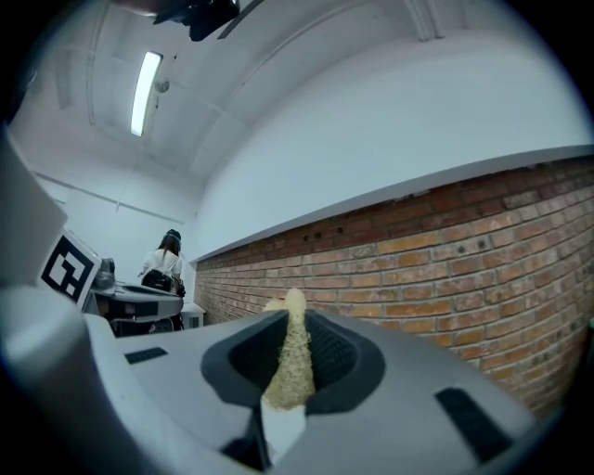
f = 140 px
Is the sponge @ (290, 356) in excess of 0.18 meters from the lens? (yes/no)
no
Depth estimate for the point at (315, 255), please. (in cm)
67
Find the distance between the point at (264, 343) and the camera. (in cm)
8
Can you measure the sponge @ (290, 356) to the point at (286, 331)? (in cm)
2
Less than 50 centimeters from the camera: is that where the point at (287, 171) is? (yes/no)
no
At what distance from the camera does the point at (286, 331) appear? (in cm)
10
